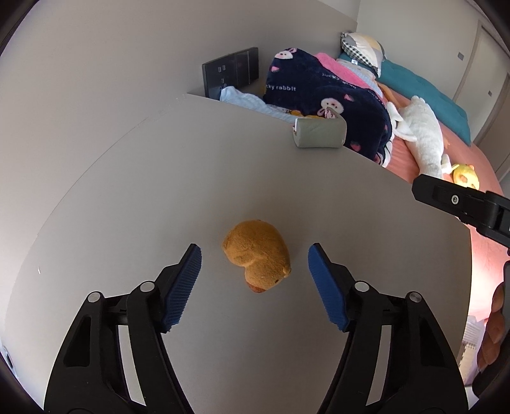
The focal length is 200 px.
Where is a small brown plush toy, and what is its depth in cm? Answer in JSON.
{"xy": [258, 256], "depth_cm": 11.1}
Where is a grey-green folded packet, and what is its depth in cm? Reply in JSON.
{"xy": [318, 133], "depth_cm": 18.7}
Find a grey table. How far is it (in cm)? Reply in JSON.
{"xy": [159, 197], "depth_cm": 16.3}
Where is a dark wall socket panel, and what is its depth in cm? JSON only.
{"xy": [229, 70], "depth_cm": 31.9}
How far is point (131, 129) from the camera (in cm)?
22.0
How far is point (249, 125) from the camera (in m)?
0.221
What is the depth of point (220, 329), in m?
0.109
